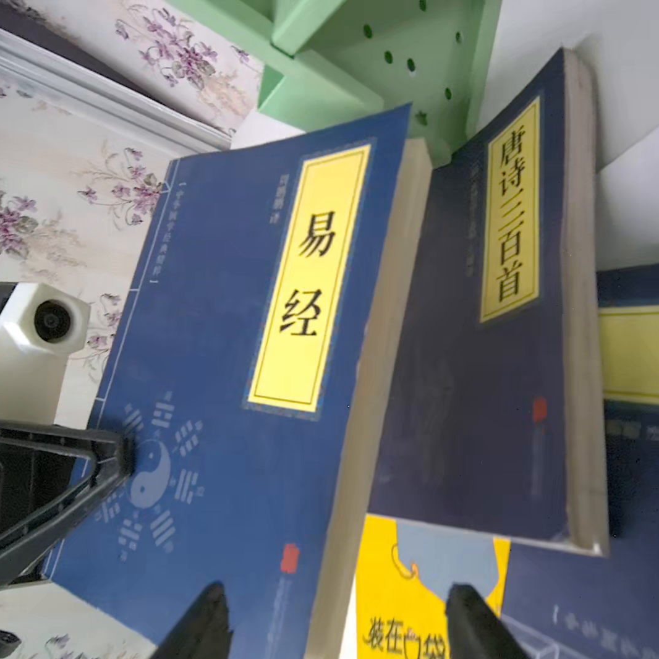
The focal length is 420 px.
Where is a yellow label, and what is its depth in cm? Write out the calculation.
Pixel: (301, 313)
Edges: (281, 407), (338, 152)
Size in the image = √((338 − 281)² + (407 − 152)²) = 261 px
Actual size ≈ 9.1 cm
Distance = focal length × actual size ÷ size in the image = 420 × 9.1 ÷ 261 = 14.6 cm
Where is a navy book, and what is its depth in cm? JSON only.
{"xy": [252, 361], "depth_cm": 15.2}
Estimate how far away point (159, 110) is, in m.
0.639
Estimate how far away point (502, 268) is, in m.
0.173
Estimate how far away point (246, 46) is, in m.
0.176
